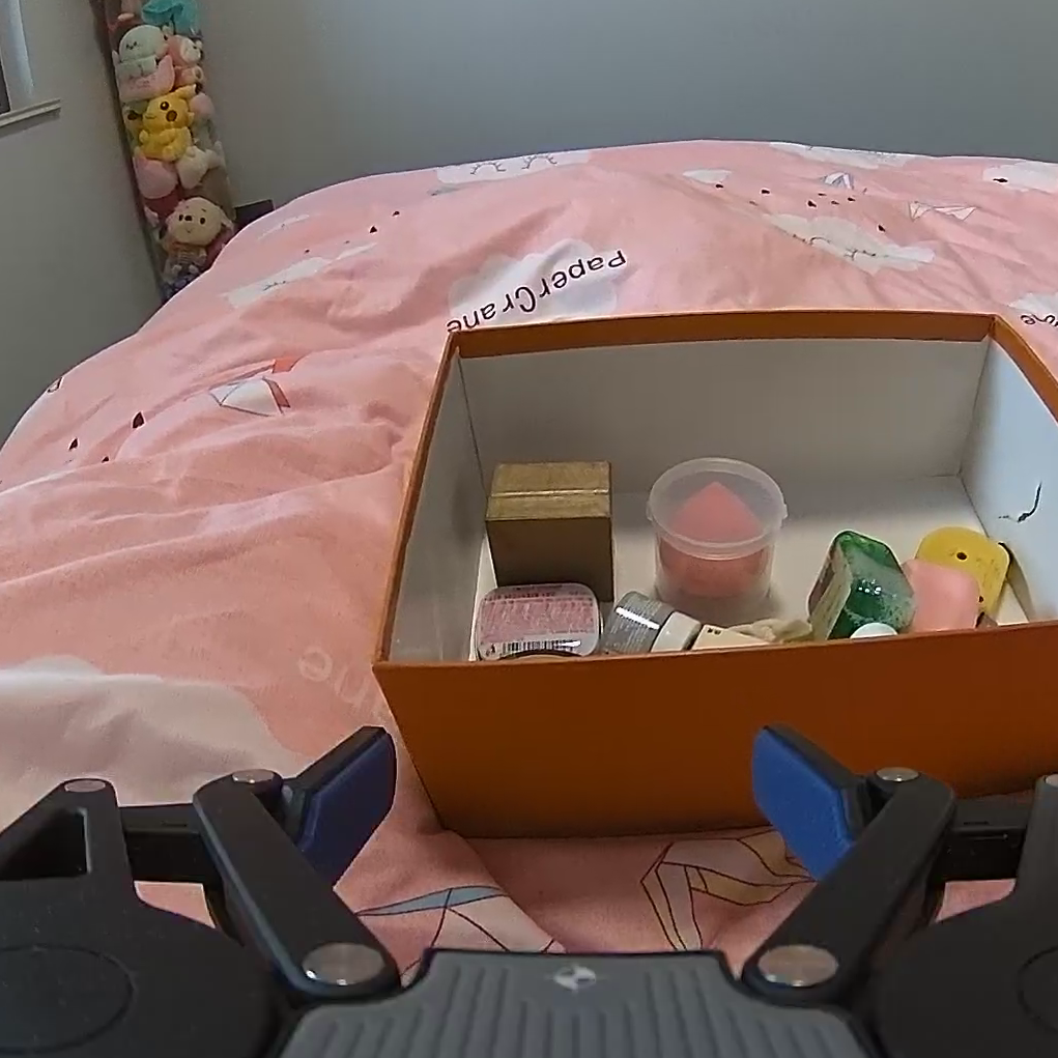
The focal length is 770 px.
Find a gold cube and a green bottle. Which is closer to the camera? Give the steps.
Gold cube: pixel (552, 526), depth ≈ 36.3 cm
Green bottle: pixel (858, 582), depth ≈ 31.0 cm
Depths: 31.0 < 36.3
Answer: green bottle
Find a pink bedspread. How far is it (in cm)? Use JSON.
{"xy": [154, 507], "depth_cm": 36.8}
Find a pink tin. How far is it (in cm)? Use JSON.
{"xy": [536, 619], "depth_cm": 36.7}
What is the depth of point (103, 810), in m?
0.081
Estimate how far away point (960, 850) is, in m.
0.086
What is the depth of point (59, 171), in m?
1.436
